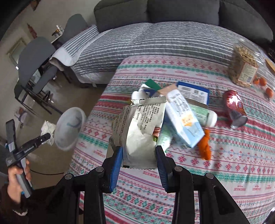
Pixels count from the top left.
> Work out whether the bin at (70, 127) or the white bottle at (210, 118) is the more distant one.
the bin
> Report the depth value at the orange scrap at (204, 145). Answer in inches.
7 in
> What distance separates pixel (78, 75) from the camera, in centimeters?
76 cm
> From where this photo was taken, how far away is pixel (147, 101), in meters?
0.14 m
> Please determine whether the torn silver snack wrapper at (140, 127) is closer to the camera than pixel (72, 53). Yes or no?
yes
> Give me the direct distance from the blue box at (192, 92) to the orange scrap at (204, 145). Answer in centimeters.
13 cm
